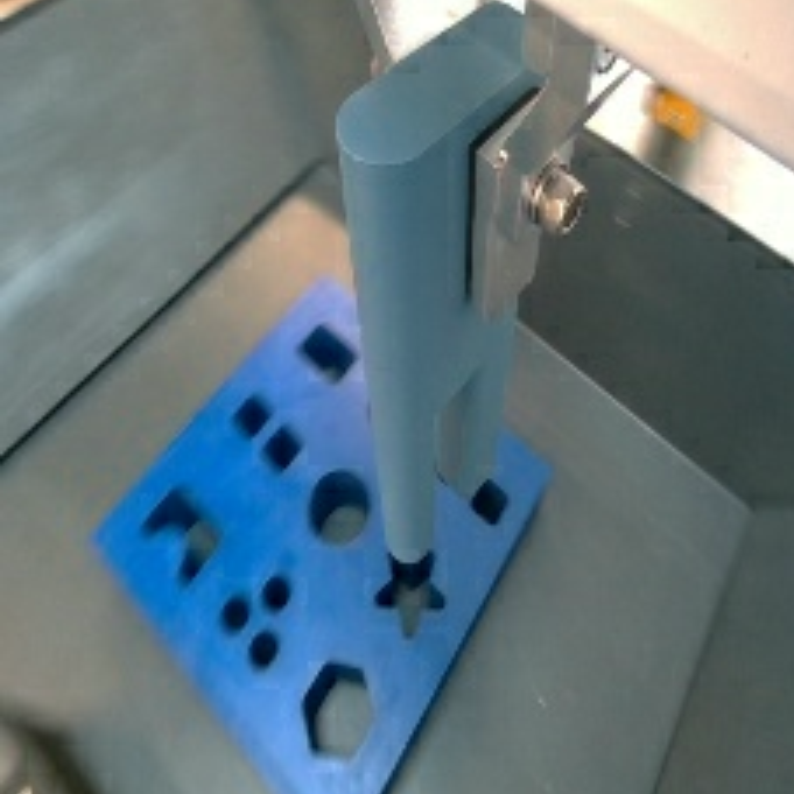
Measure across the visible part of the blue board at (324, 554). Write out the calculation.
Actual span ≈ 22.5 cm
Edges: (183, 434), (448, 661)
Apparent span = sqrt((448 - 183)^2 + (661 - 434)^2) = 349 px
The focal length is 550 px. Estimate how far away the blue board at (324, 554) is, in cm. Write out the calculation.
Depth = focal length * actual span / apparent span = 550 * 22.5 / 349 = 35.5 cm
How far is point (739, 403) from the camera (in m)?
0.415
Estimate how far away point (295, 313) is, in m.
0.450
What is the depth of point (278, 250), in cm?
54.5
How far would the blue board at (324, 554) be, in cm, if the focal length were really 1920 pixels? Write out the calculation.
Depth = focal length * actual span / apparent span = 1920 * 22.5 / 349 = 123.8 cm
